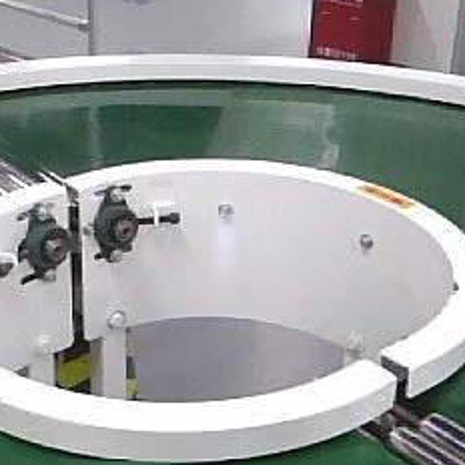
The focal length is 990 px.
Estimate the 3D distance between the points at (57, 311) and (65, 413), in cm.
48.7
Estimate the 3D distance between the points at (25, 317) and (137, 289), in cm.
18.1
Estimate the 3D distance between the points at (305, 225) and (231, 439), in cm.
56.0
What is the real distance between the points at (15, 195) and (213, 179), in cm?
27.4
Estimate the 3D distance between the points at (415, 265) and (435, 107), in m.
0.609
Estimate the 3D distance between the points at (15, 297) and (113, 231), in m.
0.155
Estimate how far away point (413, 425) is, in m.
0.906
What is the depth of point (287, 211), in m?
1.317
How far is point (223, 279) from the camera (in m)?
1.391
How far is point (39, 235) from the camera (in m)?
1.220
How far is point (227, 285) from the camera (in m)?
1.394
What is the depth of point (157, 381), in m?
2.275
